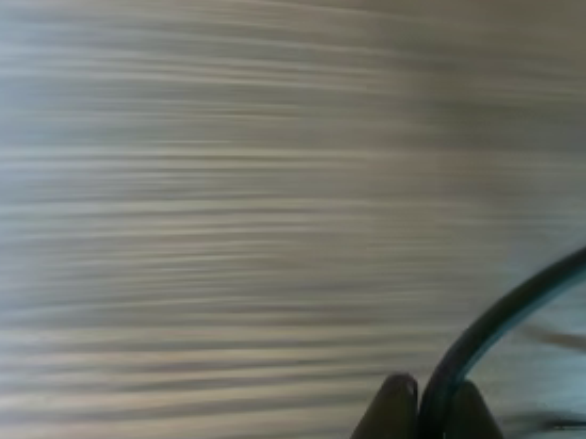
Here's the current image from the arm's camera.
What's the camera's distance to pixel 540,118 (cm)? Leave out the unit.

17.5

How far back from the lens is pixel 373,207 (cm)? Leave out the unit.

17.4

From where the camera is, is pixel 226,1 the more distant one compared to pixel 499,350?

no

